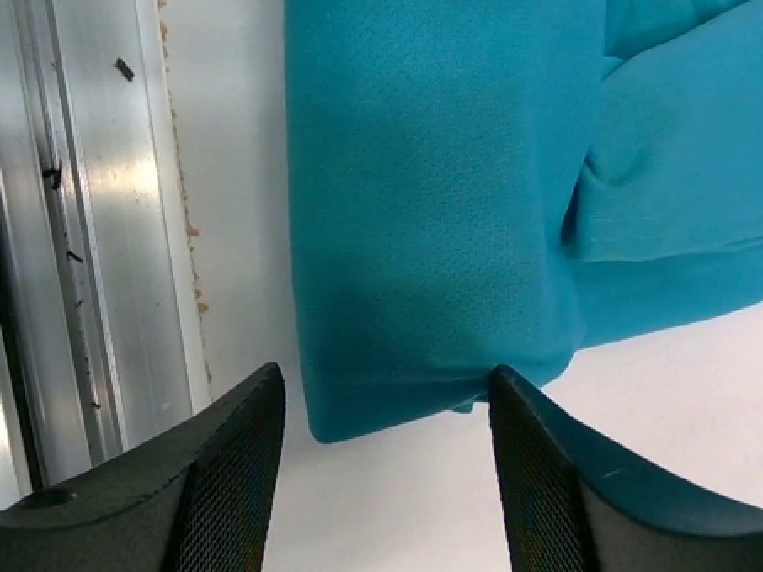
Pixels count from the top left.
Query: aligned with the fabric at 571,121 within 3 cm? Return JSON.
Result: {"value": false}
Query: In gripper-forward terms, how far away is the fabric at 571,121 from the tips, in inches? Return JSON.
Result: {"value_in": 2.5}
